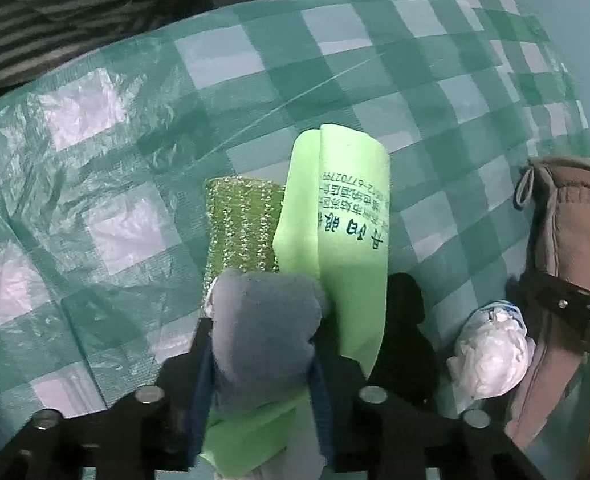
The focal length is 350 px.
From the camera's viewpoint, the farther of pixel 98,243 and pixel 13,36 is pixel 13,36.
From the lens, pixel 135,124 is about 5.3 inches away.
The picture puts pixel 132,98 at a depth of 5.3 inches.
